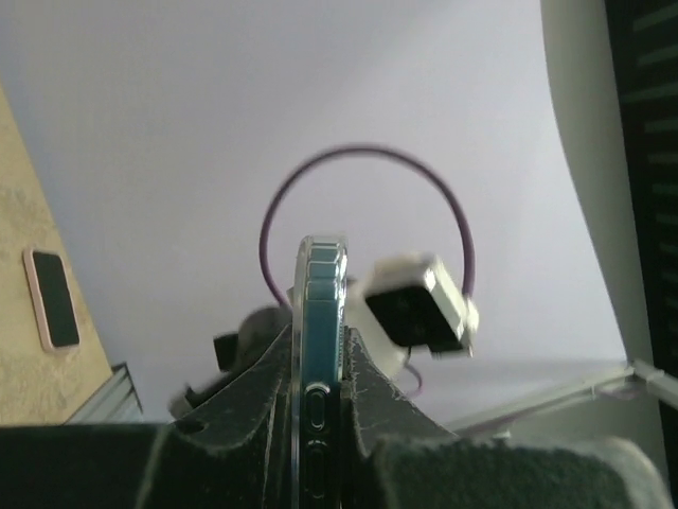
<question>Estimate the distance between the camera and the surface at [646, 249]. Measure in cm. Use a full sentence.</question>
<answer>The distance between the lens and the surface at [646, 249] is 238.4 centimeters.</answer>
<question>Checking: how far is the surface at [571, 23] from my camera right now, in cm? Use a full sentence.</question>
<answer>From the lens, the surface at [571, 23] is about 213.0 centimeters away.</answer>
<question>camera to the surface at [15, 406] distance pls
Measure in cm. Use a full sentence.</question>
<answer>The range from the camera to the surface at [15, 406] is 54.4 centimeters.</answer>
<question>Need depth of the surface at [246, 87] from the camera. Measure in cm. Use a full sentence.</question>
<answer>In camera coordinates, the surface at [246, 87] has a depth of 76.4 centimeters.</answer>
<question>What distance is the surface at [398, 88] from the camera at, in cm? Use a full sentence.</question>
<answer>Looking through the camera, the surface at [398, 88] is about 79.0 centimeters away.</answer>
<question>For the surface at [100, 335] and the surface at [46, 478], which is farther from the camera? Use a full sentence.</question>
<answer>Of the surface at [100, 335] and the surface at [46, 478], the more remote from the camera is the surface at [100, 335].</answer>
<question>Estimate how far the surface at [46, 478] lies from the surface at [246, 87] in the physical scene. Measure in cm. Use a full sentence.</question>
<answer>As the crow flies, the surface at [246, 87] to the surface at [46, 478] is 80.0 centimeters.</answer>
